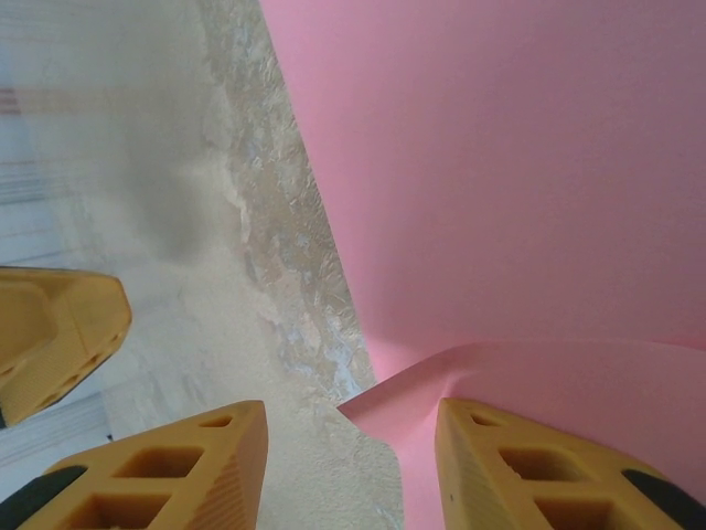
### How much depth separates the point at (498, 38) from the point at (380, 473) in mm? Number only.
54

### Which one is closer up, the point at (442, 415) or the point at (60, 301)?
point at (442, 415)

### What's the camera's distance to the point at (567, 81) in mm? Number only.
60

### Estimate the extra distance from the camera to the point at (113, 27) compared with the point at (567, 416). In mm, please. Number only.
120

